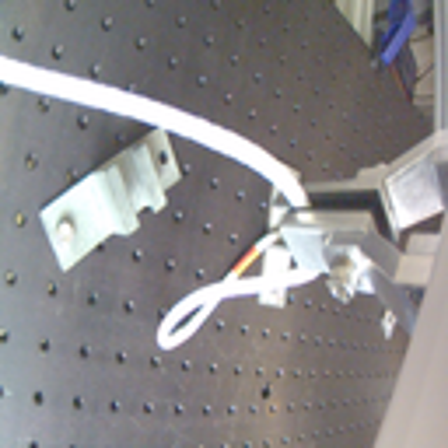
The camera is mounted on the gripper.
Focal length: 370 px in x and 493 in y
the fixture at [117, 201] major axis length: 8.7 cm
